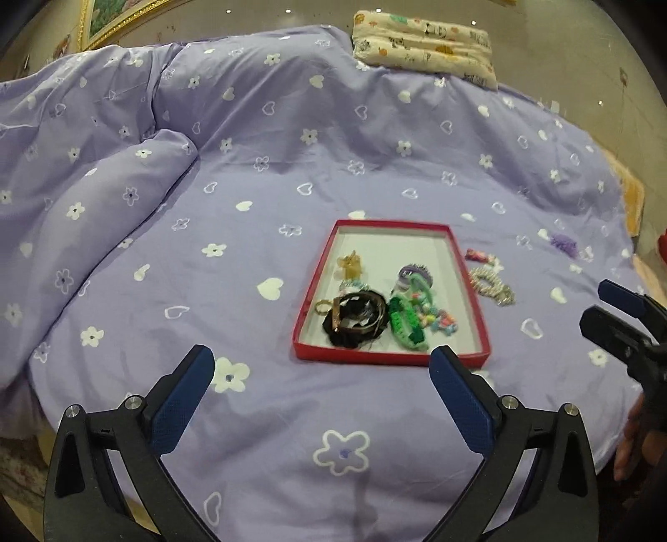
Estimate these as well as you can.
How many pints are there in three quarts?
Six pints
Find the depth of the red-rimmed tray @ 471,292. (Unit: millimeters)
295
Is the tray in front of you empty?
No, it has several small accessories in it.
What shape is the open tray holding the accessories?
Roughly rectangular
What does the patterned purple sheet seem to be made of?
Soft woven fabric
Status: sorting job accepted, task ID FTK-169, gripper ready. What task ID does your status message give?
FTK-169
